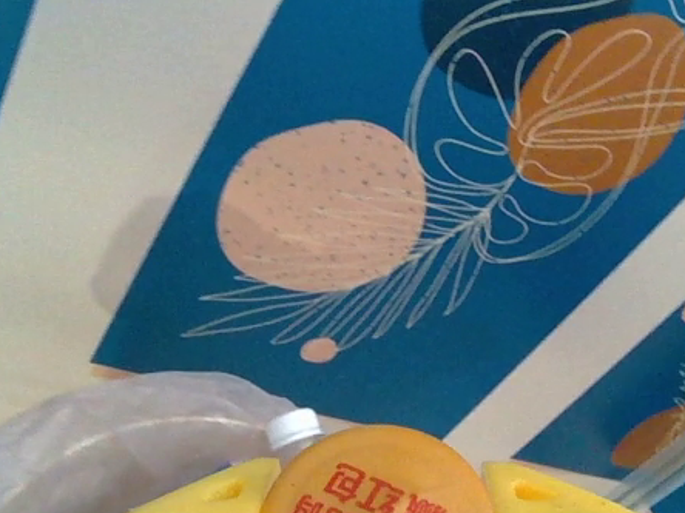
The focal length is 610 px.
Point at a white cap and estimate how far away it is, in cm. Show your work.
Pixel: (293, 427)
Edges: (267, 436), (317, 419)
Size in the image = √((317 - 267)² + (436 - 419)²) = 53 px
True size ≈ 2.9 cm
Depth = focal length × true size / size in the image = 610 × 2.9 / 53 = 33.4 cm
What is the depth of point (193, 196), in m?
0.457
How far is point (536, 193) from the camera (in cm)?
53.3
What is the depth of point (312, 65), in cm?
41.6
